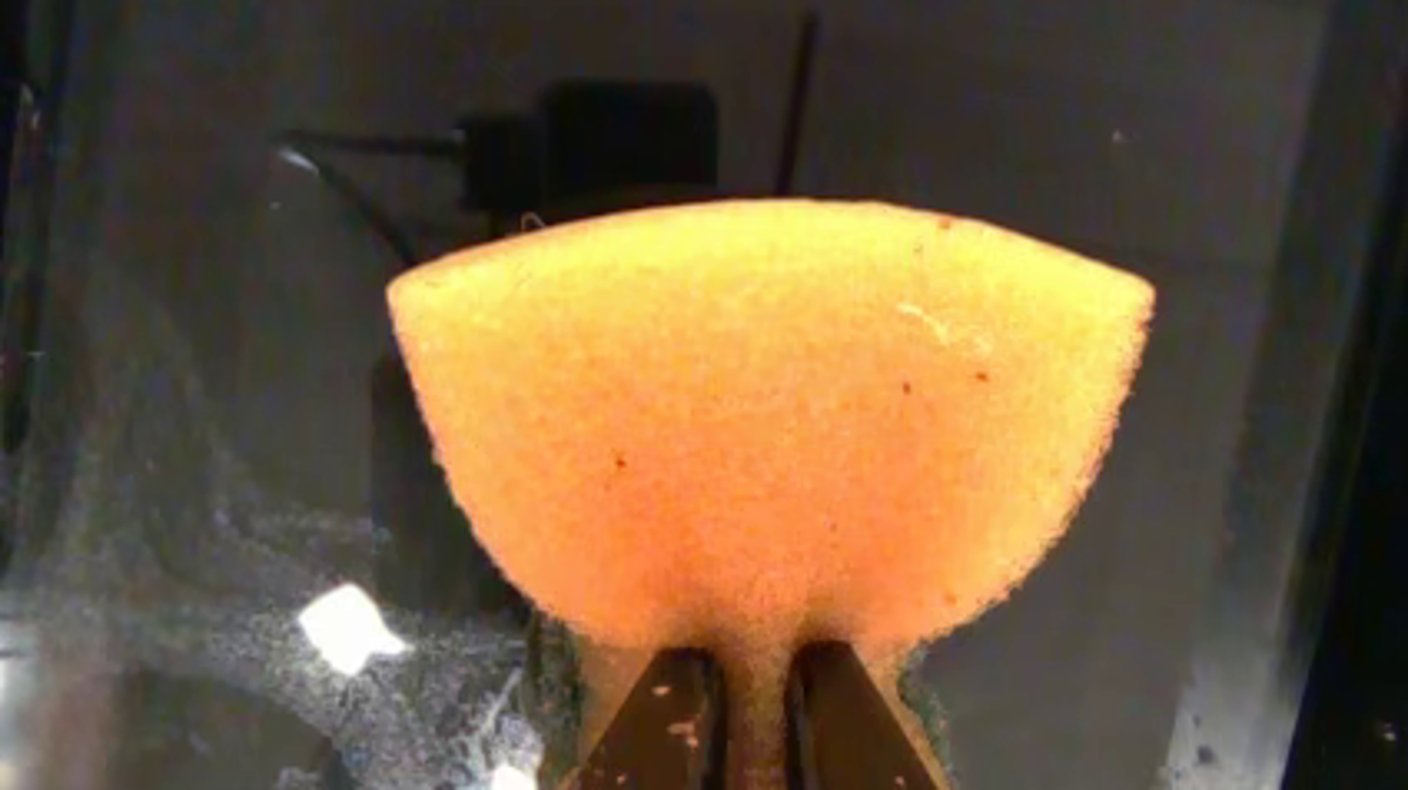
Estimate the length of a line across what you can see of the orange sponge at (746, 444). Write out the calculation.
True size ≈ 5.1 cm
Edges: (487, 247), (976, 619)
Size in pixels = √((976 - 487)² + (619 - 247)²) = 614 px
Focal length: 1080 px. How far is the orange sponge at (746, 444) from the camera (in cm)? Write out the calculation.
Distance from the camera = focal length · true size / size in pixels = 1080 · 5.1 / 614 = 9.0 cm
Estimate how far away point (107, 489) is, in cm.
12.5
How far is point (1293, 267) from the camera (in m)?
0.14
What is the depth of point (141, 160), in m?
0.12
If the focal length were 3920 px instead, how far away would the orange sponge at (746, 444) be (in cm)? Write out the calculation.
Distance from the camera = focal length · true size / size in pixels = 3920 · 5.1 / 614 = 32.6 cm
